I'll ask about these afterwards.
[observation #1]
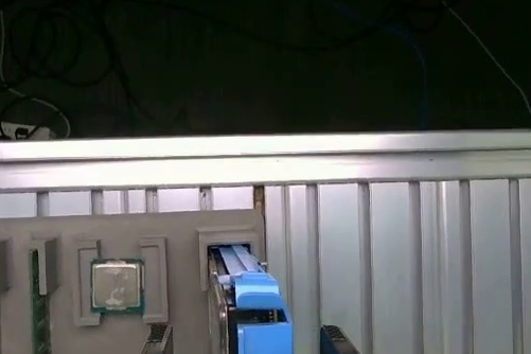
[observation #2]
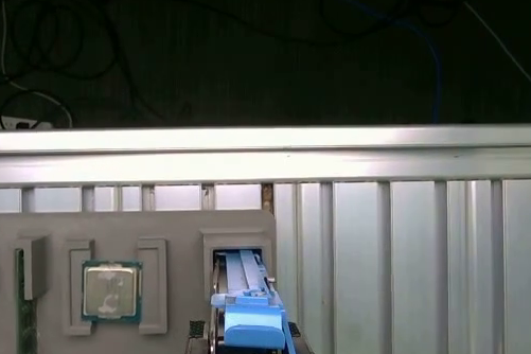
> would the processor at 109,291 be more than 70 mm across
nope
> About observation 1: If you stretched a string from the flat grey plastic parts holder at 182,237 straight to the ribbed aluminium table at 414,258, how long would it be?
177 mm
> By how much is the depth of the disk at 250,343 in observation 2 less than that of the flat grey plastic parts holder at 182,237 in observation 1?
171 mm
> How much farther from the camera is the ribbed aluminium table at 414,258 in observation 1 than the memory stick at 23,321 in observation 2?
69 mm
